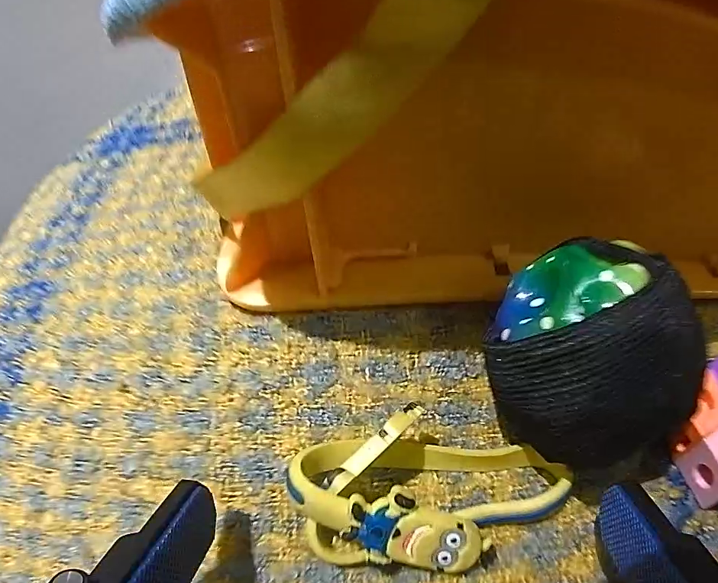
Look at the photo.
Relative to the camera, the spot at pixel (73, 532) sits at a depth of 11.3 cm.
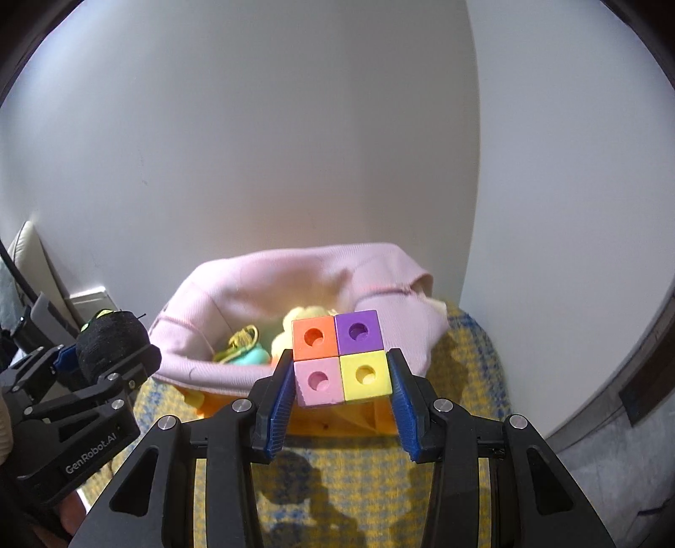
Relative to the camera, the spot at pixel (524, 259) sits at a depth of 26.4 cm.
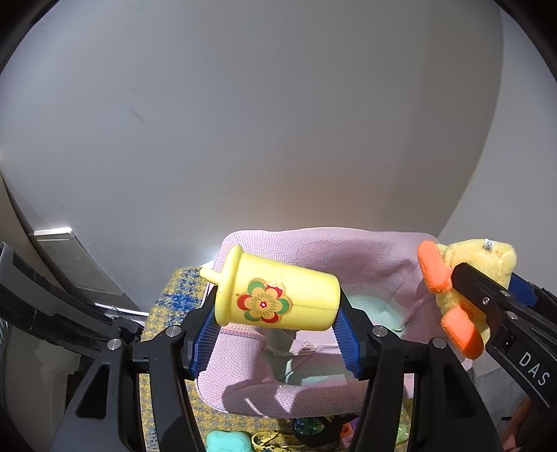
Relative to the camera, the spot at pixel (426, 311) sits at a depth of 19.2 cm.
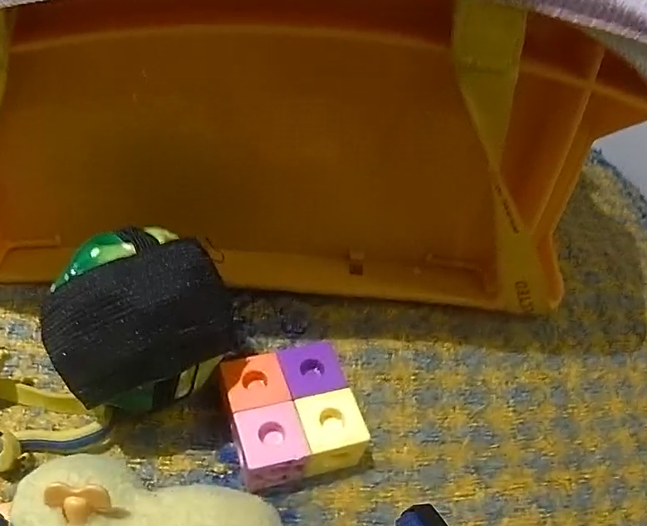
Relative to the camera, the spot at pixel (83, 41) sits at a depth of 12.4 cm.
